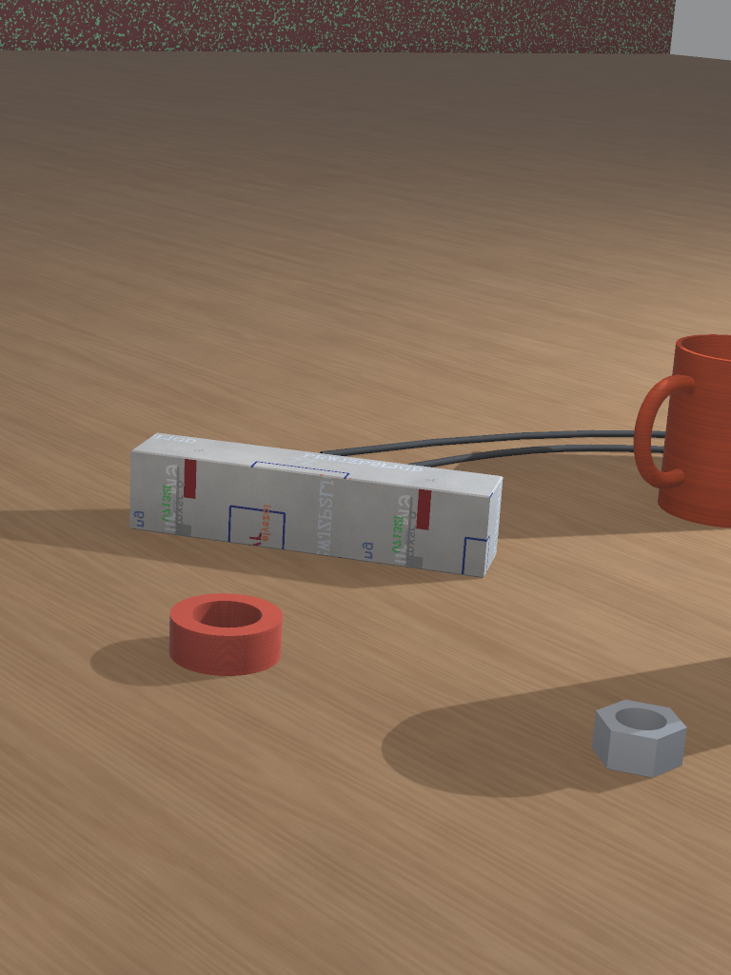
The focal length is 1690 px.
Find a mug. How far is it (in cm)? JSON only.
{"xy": [692, 432], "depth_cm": 97.3}
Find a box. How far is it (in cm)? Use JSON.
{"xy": [316, 504], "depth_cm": 88.7}
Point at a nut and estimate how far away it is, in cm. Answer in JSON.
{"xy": [639, 738], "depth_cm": 66.9}
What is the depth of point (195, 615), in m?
0.767
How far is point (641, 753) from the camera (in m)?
0.670
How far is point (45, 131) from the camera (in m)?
2.703
